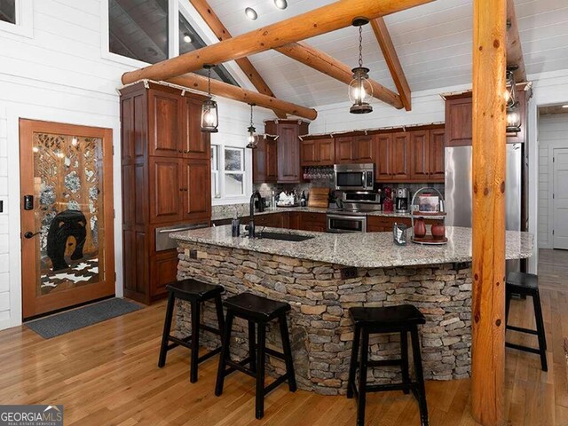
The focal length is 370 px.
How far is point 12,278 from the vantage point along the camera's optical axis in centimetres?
391

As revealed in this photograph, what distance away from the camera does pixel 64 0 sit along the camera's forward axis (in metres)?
4.22

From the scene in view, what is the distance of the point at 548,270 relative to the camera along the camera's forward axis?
6.18 m

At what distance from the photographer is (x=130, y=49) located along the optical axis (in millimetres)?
4895

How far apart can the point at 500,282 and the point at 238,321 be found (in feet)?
6.53

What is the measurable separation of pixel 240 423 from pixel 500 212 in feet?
6.66

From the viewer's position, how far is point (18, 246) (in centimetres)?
394

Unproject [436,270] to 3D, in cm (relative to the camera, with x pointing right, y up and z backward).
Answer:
(111, -42, -271)

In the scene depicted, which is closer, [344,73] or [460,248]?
[460,248]

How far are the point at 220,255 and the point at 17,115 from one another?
8.83ft

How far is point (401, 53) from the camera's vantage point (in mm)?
5422

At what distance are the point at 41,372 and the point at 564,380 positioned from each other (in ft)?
13.1

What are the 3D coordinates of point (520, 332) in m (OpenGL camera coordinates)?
(2.25, -1.13, -3.54)

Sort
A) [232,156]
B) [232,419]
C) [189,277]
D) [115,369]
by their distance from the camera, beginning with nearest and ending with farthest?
[232,419]
[115,369]
[189,277]
[232,156]

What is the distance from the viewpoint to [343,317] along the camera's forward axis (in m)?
2.62

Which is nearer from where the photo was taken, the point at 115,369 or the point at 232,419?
the point at 232,419

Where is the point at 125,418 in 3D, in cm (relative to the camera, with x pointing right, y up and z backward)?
(-100, -130, -236)

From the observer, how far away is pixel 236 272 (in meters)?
3.14

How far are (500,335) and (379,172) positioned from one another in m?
4.23

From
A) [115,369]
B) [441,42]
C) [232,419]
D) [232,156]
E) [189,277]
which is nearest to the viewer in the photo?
[232,419]

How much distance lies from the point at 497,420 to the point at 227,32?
595 cm

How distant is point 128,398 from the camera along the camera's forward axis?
2582mm

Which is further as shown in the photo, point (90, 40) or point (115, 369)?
point (90, 40)
